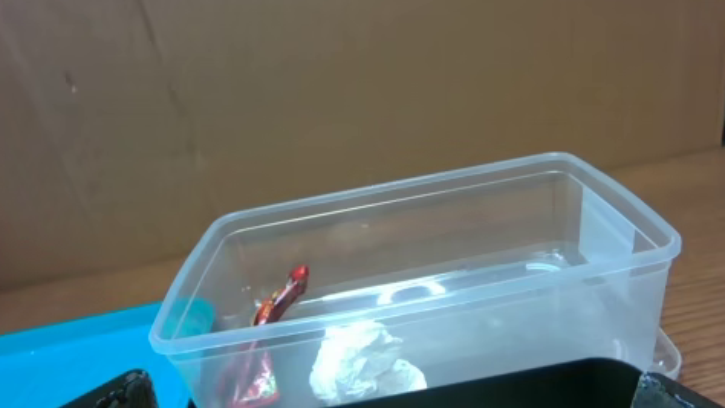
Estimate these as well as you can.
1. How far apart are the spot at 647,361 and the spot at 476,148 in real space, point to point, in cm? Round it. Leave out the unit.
36
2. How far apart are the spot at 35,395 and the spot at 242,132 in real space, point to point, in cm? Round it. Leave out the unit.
32
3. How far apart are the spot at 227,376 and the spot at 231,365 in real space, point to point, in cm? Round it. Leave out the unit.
1
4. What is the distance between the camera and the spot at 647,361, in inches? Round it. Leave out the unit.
12
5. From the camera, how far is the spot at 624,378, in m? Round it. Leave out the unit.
0.27
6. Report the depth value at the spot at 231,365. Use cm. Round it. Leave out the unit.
29
